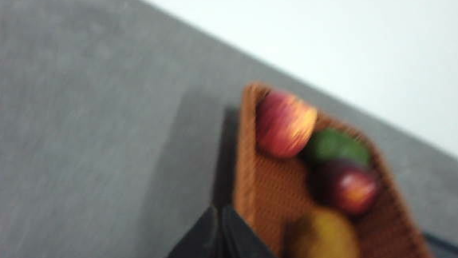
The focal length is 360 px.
Question: fingertips to the golden oval fruit at column 325, row 248, forward component along the tool axis only?
[A] 13.1 centimeters
[B] 6.4 centimeters
[C] 9.1 centimeters
Answer: A

Question: What's the distance to the basket at column 262, row 193 from the camera position?
[A] 22.6 centimeters
[B] 37.0 centimeters
Answer: B

Question: up or down in the cam view to aim at the golden oval fruit at column 325, row 248
[A] down
[B] up
Answer: A

